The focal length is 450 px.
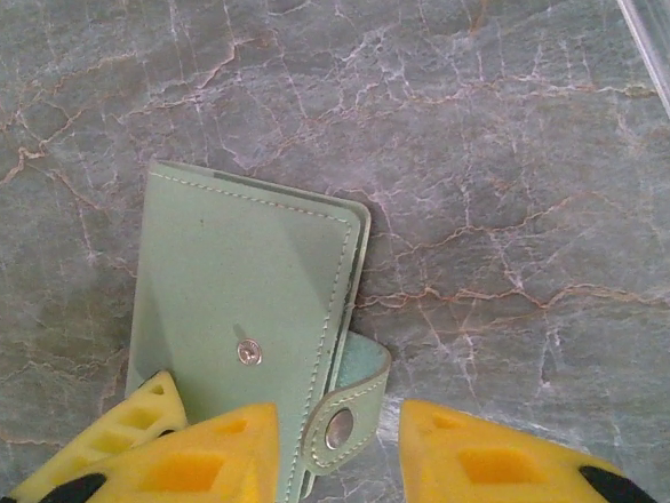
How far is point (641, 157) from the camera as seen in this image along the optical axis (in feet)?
0.381

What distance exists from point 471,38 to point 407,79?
0.068 feet

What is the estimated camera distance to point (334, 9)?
0.138 meters

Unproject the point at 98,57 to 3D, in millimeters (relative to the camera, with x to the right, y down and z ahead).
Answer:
(-89, -73, 167)

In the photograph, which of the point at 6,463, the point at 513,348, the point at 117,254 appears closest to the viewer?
the point at 513,348

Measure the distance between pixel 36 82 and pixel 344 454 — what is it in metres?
0.184

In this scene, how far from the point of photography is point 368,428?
135mm

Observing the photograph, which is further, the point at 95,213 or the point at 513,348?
the point at 95,213

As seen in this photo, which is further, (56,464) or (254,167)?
(254,167)

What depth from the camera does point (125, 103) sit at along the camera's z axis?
166 millimetres

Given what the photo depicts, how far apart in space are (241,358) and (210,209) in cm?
5.0

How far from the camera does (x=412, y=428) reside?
7.9 cm

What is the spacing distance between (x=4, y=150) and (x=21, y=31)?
0.160 ft

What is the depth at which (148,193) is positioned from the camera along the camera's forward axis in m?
0.159

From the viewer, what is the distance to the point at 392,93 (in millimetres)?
135

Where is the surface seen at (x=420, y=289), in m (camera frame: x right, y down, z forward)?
(0.026, 0.012, 0.139)

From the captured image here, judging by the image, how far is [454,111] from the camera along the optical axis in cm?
13.0

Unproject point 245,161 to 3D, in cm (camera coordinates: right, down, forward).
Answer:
(-3.1, -3.1, 15.3)

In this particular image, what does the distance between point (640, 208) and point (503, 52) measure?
5.6cm

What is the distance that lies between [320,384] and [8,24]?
18.9 centimetres

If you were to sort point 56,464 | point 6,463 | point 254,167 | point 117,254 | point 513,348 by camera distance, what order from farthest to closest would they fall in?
point 6,463 > point 117,254 > point 254,167 > point 513,348 > point 56,464

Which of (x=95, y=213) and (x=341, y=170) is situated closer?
(x=341, y=170)

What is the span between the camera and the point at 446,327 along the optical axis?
0.137 meters
